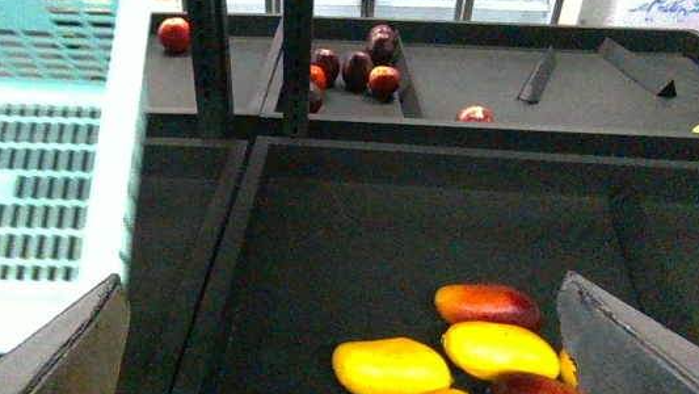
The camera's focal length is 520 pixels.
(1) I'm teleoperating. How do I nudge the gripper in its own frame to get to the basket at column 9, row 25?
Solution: Left: 0.247 meters, down: 0.045 meters, forward: 0.368 meters.
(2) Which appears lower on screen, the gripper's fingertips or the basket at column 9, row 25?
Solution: The gripper's fingertips.
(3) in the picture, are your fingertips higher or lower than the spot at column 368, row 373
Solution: Higher.
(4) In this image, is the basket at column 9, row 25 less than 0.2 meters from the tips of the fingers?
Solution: Nope.
